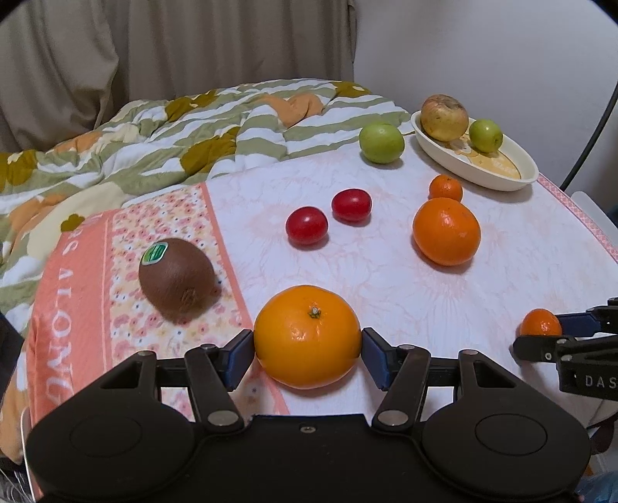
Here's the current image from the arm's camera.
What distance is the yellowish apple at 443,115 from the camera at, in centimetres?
31.6 centimetres
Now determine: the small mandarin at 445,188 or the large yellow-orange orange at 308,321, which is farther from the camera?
The small mandarin
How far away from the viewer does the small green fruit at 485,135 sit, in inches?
13.0 inches
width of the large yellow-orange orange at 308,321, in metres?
0.054 metres
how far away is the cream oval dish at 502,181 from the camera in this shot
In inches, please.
10.5 inches
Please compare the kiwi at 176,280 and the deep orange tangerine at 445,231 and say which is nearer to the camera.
The kiwi
